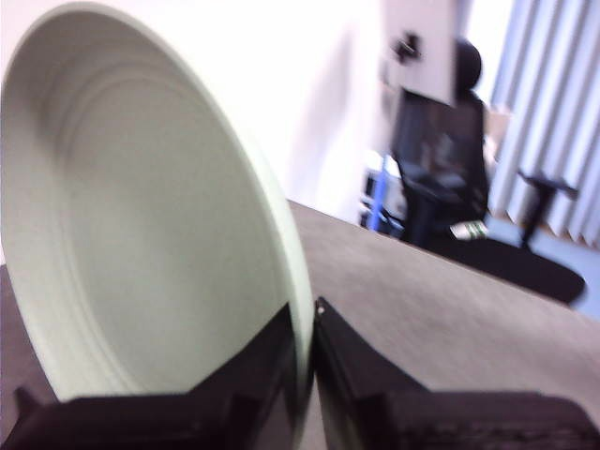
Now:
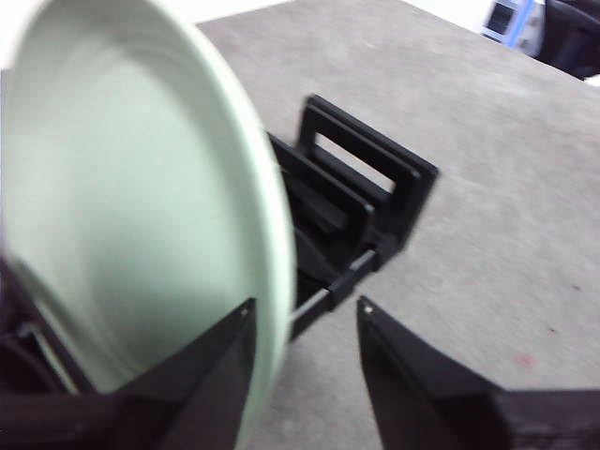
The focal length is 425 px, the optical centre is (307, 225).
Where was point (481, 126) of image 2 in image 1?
[334, 291]
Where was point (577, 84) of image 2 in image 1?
[409, 251]
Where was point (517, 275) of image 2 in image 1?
hidden
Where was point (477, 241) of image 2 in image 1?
hidden
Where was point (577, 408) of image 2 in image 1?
on the gripper
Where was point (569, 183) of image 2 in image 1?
[397, 329]
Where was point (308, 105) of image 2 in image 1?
hidden
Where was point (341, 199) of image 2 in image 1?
hidden
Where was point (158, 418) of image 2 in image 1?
on the gripper
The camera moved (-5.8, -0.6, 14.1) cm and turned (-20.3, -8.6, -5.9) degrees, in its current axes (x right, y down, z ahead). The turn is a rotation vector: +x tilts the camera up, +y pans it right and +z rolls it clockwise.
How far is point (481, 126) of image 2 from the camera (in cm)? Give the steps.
In image 1: (334, 291)
Lens distortion: small
With the camera's turn undone = (334, 291) rotated by (20.3, 8.6, 5.9) degrees = (401, 144)
Parallax in x = 401 - 481 = -80 px
Pixels from centre = 401 - 307 = 94 px
Depth = (focal length * move right - pixels from centre * move ahead) / parallax = (425 * (-5.8) - 94 * 14.1) / (-80) = (-2465 - 1325.4) / (-80) = -3790.4 / (-80) = 47.4 cm
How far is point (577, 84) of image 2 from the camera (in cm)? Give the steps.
In image 1: (409, 251)
Lens distortion: small
With the camera's turn undone = (409, 251) rotated by (20.3, 8.6, 5.9) degrees = (490, 109)
Parallax in x = 490 - 577 = -87 px
Pixels from centre = 490 - 307 = 183 px
Depth = (focal length * move right - pixels from centre * move ahead) / parallax = (425 * (-5.8) - 183 * 14.1) / (-87) = (-2465 - 2580.3) / (-87) = -5045.3 / (-87) = 58.0 cm
